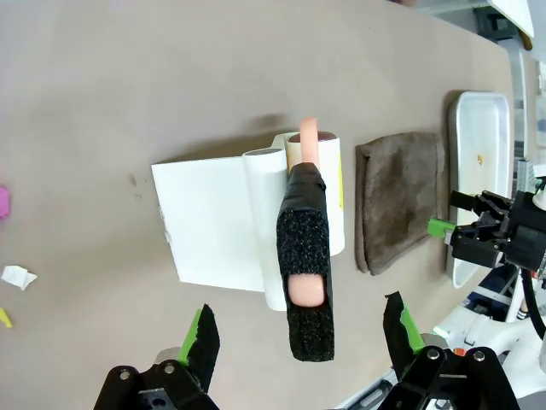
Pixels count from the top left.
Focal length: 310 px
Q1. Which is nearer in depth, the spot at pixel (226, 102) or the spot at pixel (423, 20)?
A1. the spot at pixel (226, 102)

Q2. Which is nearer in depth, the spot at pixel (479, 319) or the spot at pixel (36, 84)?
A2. the spot at pixel (36, 84)

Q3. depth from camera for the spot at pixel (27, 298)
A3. about 184 mm

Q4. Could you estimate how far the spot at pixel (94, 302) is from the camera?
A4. about 218 mm

